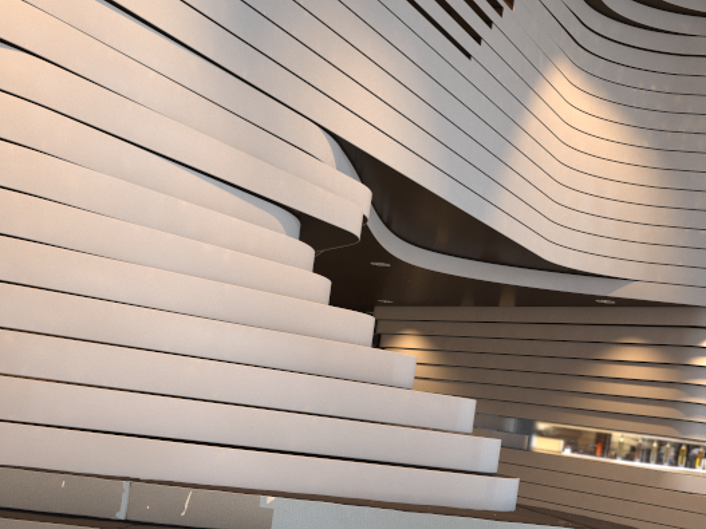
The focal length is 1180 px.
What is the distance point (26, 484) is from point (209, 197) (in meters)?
1.89

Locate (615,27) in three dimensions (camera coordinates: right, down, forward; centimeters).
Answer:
(243, -217, 1160)

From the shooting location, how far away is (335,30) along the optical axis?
6.99m

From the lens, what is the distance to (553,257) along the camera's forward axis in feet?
36.5

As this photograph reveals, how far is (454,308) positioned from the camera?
14632 mm

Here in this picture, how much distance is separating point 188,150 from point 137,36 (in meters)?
0.58

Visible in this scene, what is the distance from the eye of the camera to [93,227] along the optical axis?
16.2 ft

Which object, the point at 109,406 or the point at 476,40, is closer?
the point at 109,406

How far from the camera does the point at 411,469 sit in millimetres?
5365

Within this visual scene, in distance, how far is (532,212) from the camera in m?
10.5

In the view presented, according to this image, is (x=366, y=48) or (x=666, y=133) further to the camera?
(x=666, y=133)

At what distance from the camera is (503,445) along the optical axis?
46.2 feet

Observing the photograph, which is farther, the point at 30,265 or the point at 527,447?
the point at 527,447

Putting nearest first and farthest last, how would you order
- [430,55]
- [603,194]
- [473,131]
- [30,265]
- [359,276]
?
[30,265] < [430,55] < [473,131] < [603,194] < [359,276]

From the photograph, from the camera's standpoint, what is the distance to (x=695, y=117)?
38.3 feet

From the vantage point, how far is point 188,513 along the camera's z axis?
468 cm

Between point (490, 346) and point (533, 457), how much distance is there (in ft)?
4.71

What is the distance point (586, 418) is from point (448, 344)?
235 cm

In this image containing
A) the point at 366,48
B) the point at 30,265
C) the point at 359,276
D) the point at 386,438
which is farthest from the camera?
the point at 359,276

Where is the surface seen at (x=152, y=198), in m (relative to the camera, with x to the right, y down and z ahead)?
(-0.90, -0.29, 5.31)

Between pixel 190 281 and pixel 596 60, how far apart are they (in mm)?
7235

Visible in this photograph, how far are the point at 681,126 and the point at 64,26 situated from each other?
8.05m

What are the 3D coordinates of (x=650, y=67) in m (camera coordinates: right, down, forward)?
(2.81, -1.83, 11.77)
